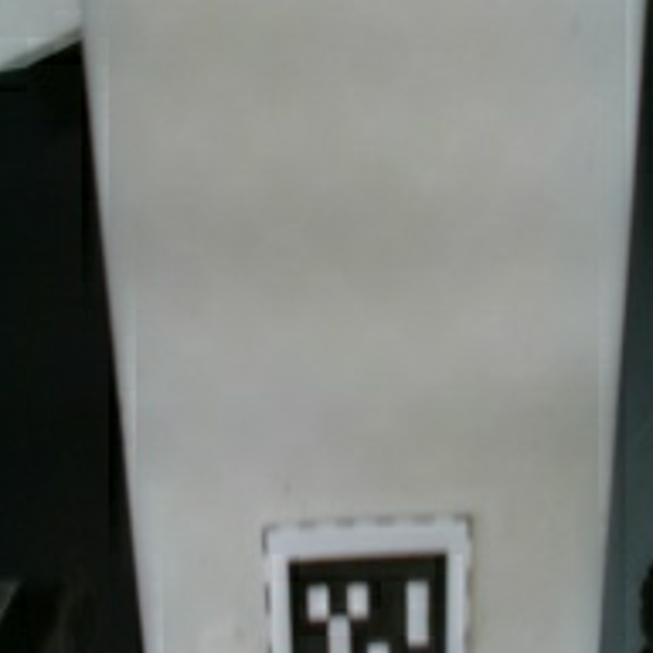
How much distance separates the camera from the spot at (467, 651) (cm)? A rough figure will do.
6 cm
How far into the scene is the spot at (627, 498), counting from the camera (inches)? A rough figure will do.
10 in
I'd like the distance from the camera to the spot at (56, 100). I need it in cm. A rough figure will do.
22 cm
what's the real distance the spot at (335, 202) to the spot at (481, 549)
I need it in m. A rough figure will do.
0.03 m
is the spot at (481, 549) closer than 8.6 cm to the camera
yes
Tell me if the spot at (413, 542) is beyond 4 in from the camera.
no
